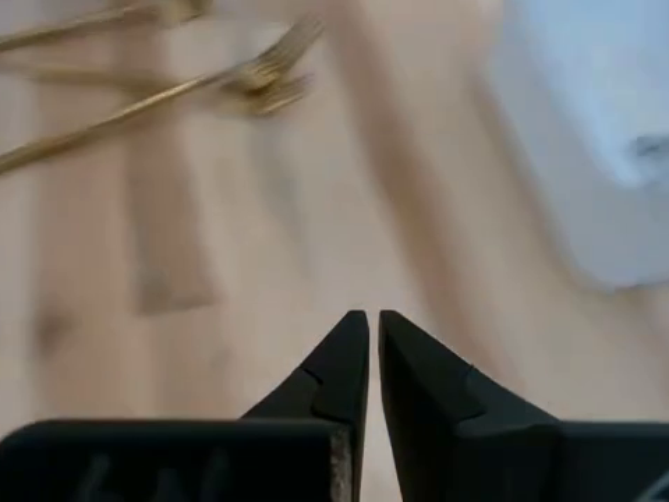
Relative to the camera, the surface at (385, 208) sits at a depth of 245 mm.
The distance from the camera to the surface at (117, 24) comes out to 280 mm.
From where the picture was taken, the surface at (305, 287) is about 218 mm away.
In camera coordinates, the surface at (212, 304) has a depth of 207 mm.
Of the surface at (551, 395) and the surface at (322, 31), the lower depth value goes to the surface at (551, 395).
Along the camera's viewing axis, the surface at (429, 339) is 88 mm out.
